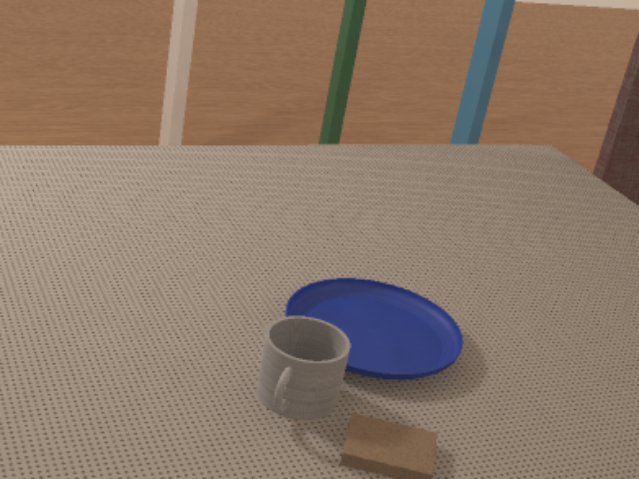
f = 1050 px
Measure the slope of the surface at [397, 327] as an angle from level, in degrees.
0
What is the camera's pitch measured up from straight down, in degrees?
64
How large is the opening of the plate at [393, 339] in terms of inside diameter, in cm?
22.3
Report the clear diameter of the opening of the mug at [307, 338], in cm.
8.7
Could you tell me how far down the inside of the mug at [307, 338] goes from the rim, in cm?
7.4
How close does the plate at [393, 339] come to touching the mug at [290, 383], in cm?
1.5
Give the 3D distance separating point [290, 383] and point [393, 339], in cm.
23.7
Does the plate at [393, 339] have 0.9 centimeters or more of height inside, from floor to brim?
Yes.
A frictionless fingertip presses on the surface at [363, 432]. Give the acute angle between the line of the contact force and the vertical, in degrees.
0
